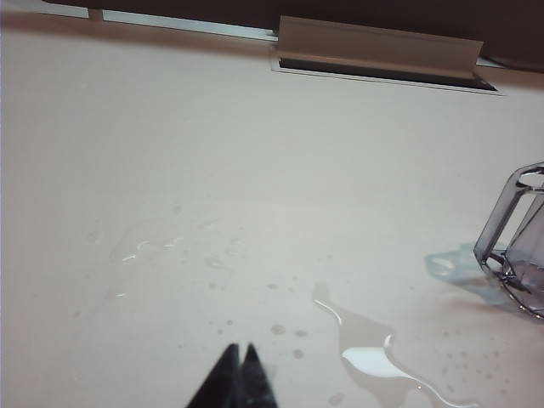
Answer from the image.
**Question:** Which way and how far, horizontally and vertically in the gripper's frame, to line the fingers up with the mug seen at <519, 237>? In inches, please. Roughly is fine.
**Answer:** Go 7 in right and 3 in down.

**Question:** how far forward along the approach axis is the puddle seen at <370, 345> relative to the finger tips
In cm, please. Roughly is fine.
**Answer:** 10 cm more.

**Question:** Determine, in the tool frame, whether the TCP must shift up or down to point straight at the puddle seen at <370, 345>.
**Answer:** Shift down.

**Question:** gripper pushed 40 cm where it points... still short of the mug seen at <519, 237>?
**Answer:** no

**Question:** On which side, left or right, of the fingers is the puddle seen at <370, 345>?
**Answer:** Pretty sure it's right.

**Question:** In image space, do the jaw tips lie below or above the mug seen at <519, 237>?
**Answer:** In the camera image, the jaw tips are below the mug seen at <519, 237>.

